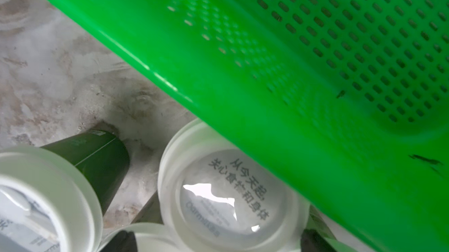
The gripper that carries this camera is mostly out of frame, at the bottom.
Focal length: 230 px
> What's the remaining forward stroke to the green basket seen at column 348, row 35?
The green basket seen at column 348, row 35 is 89 mm ahead.
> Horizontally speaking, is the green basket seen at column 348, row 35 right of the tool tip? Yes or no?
Yes
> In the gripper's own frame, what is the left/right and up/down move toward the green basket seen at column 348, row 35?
Move 82 mm right and 64 mm up.
